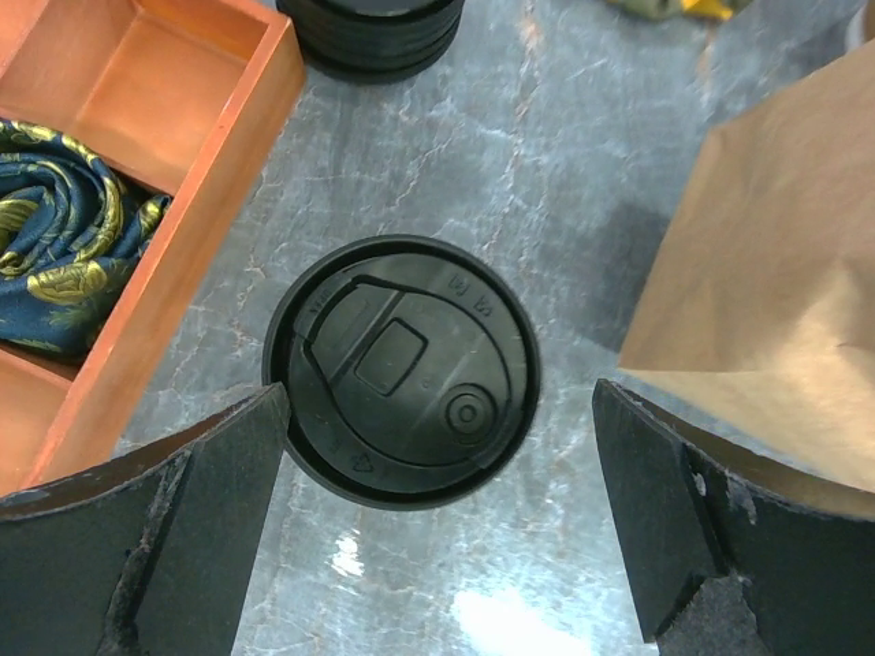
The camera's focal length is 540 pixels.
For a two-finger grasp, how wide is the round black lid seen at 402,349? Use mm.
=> 76 mm
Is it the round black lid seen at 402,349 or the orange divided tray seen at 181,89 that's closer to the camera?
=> the round black lid
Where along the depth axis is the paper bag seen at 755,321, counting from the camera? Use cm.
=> 15.9 cm
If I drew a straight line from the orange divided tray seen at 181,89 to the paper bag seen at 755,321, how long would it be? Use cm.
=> 27.1 cm
